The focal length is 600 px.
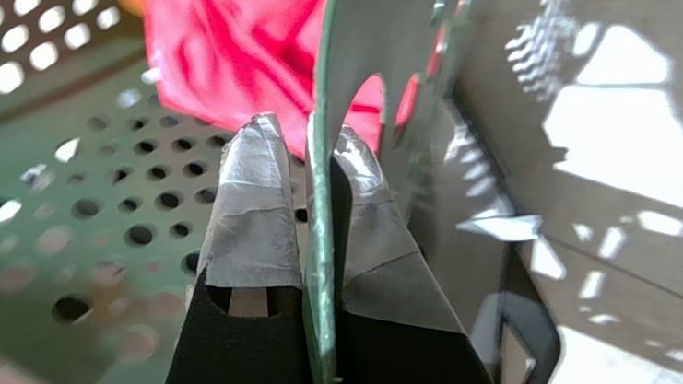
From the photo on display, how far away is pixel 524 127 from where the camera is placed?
2.378 ft

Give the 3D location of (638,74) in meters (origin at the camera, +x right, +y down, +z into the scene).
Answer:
(0.306, -0.125, 0.673)

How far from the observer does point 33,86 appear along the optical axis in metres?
0.274

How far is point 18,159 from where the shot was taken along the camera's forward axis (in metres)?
0.256

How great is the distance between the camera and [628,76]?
2.221 feet

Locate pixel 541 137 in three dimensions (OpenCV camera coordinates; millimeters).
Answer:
(223, -64, 722)

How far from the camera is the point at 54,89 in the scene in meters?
0.280

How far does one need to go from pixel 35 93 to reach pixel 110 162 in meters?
0.053

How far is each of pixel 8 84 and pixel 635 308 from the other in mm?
688

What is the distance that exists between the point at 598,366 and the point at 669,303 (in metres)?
0.105

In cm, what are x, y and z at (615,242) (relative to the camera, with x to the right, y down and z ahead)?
(29.7, 5.4, 71.8)

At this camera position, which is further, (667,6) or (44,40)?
(667,6)

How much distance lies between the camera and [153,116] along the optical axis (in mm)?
293

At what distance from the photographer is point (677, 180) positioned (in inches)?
26.89

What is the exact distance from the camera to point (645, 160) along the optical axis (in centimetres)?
68.9

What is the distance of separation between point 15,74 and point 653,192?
64.9 cm

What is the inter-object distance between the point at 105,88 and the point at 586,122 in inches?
22.18

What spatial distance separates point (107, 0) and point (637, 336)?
2.219ft

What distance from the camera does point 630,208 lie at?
2.316ft

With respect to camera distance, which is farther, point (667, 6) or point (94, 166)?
point (667, 6)
